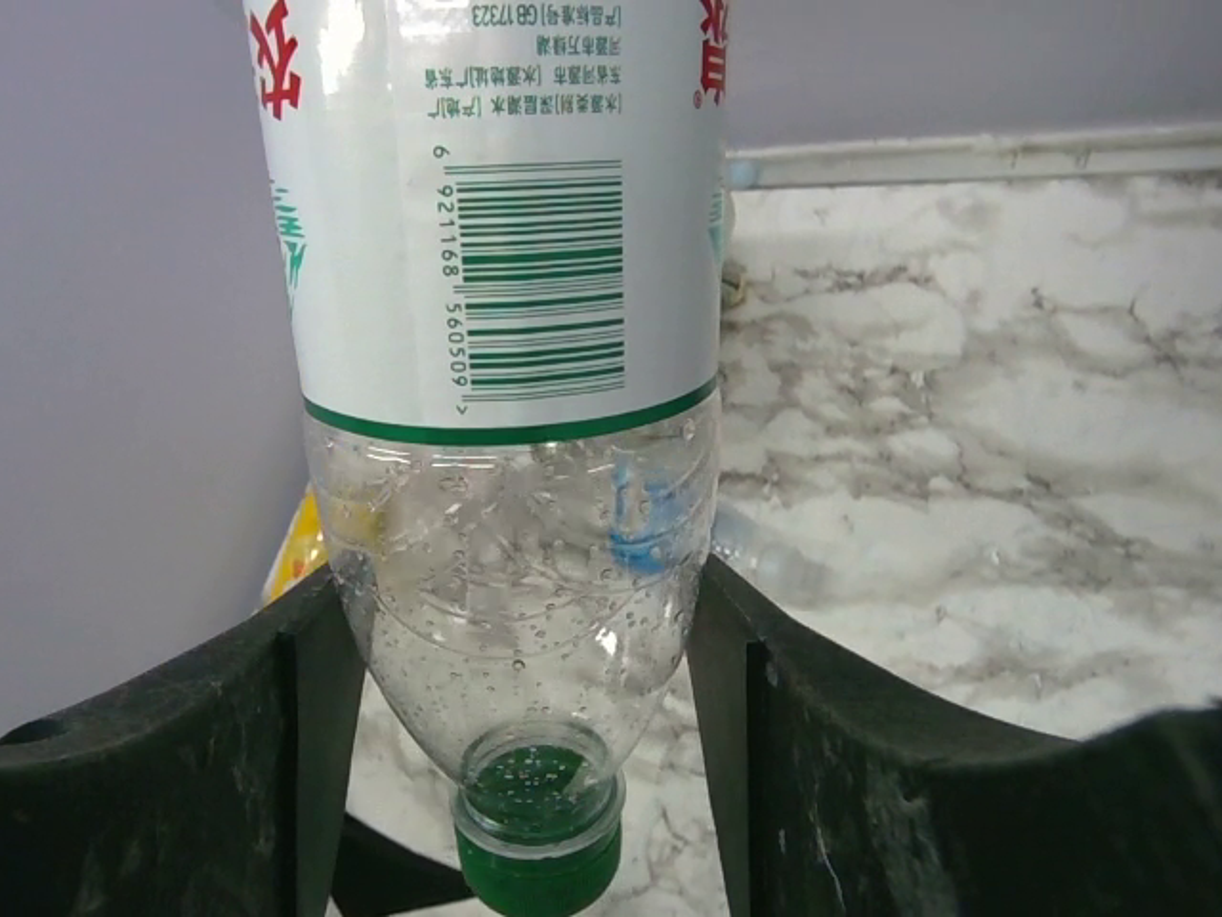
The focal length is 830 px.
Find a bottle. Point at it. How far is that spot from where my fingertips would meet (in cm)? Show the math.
Where the fingertips would meet: at (525, 566), depth ≈ 14.9 cm
Bottle: at (493, 134), depth ≈ 8.8 cm
Ahead = object depth − fingertip depth = 8.8 − 14.9 = -6.1 cm
Right of the fingertips ≈ -0.1 cm
Down from the fingertips ≈ -5.3 cm
Distance = √(ahead² + right² + down²) = √((-6.1)² + (-0.1)² + (-5.3)²) = 8.1 cm
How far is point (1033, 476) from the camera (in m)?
0.466
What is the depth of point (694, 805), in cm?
51.7
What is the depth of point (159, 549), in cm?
82.8
